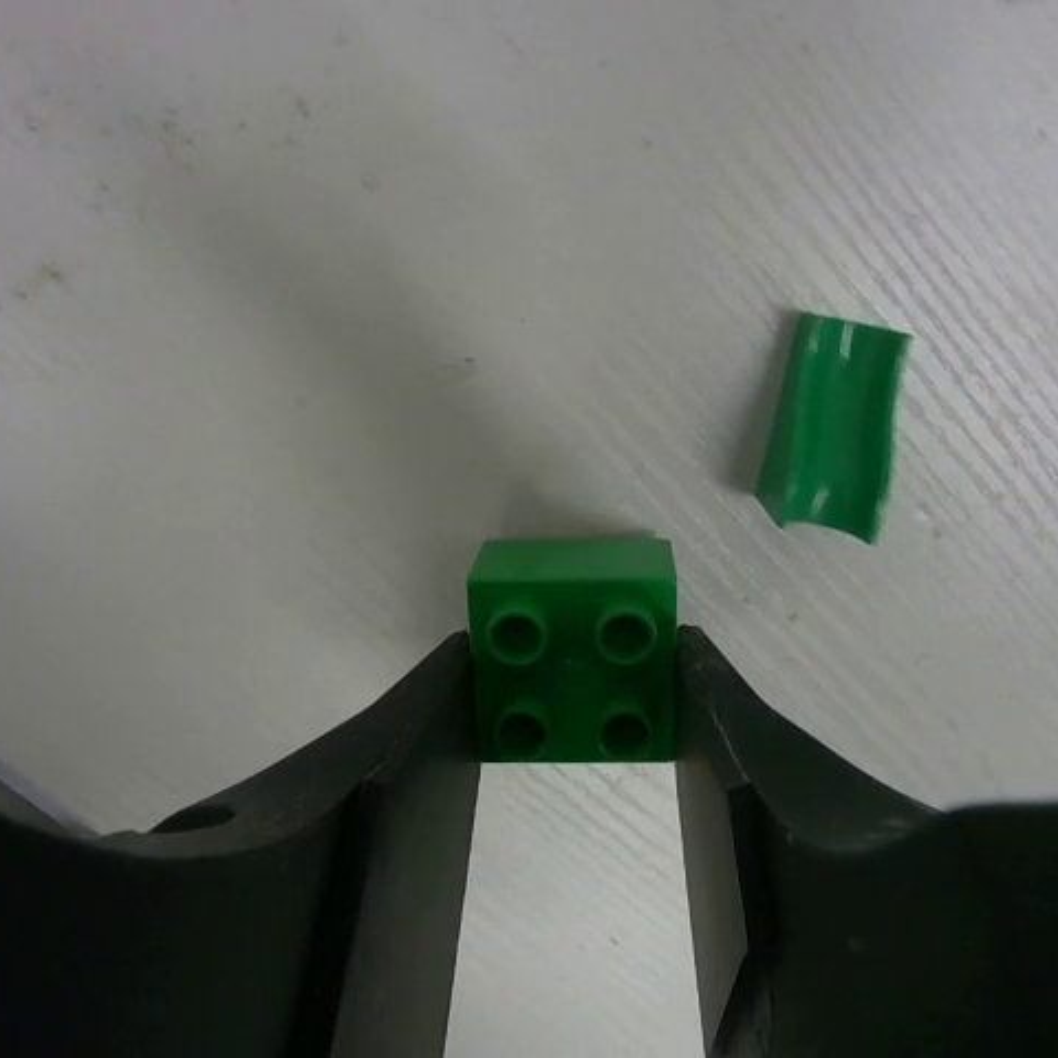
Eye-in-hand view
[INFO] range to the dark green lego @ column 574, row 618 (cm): 13.4
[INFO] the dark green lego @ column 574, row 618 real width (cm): 3.1
